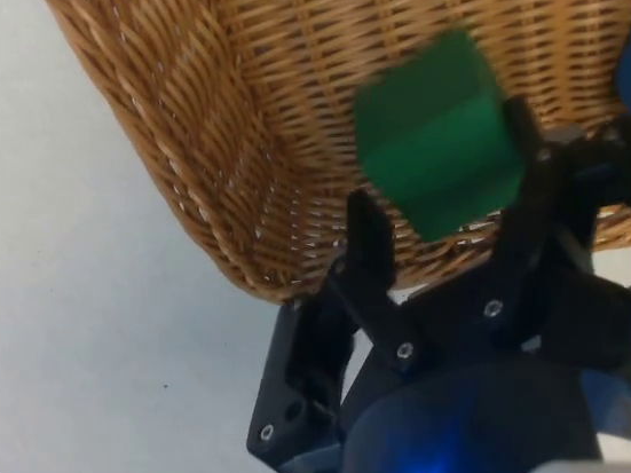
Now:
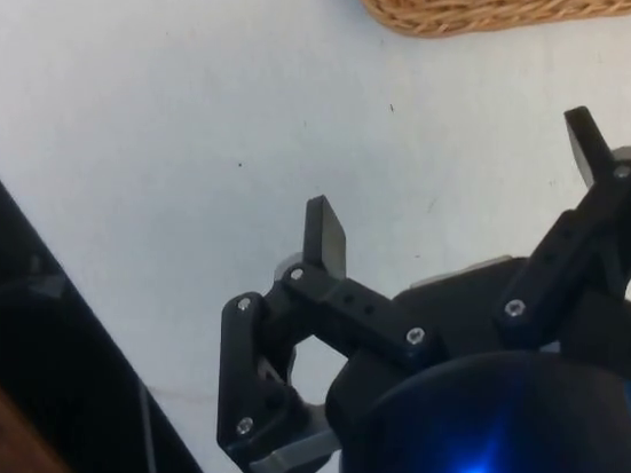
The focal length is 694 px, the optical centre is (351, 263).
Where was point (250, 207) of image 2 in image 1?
[188, 419]
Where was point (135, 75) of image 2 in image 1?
[29, 328]
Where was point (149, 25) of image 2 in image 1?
[30, 286]
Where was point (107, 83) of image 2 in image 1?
[2, 338]
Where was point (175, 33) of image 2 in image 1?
[60, 289]
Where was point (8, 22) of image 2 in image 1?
out of view
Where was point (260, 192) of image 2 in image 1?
[194, 406]
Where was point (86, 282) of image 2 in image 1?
out of view
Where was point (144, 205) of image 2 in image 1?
[76, 431]
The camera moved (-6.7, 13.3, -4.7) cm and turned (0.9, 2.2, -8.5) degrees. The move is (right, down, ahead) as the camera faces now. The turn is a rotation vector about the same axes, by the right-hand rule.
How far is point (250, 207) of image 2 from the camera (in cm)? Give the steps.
Match in image 1: (188, 419)
Lens distortion: small
Corrected for the turn = (188, 419) rotated by (-0.9, -2.2, 8.5) degrees = (137, 404)
Parallax in y = 404 − 207 = 197 px
Pixels from centre = 404 − 263 = 141 px
Depth = (focal length × move down − pixels from centre × move ahead) ÷ parallax = (694 × 13.3 − 141 × (-4.7)) ÷ 197 = (9230.2 − (-662.7)) ÷ 197 = 9892.9 ÷ 197 = 50.2 cm
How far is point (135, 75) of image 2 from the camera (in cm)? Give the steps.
Match in image 1: (29, 328)
Lens distortion: small
Corrected for the turn = (29, 328) rotated by (-0.9, -2.2, 8.5) degrees = (-11, 289)
Parallax in y = 289 − 75 = 214 px
Pixels from centre = 289 − 263 = 26 px
Depth = (focal length × move down − pixels from centre × move ahead) ÷ parallax = (694 × 13.3 − 26 × (-4.7)) ÷ 214 = (9230.2 − (-122.2)) ÷ 214 = 9352.4 ÷ 214 = 43.7 cm
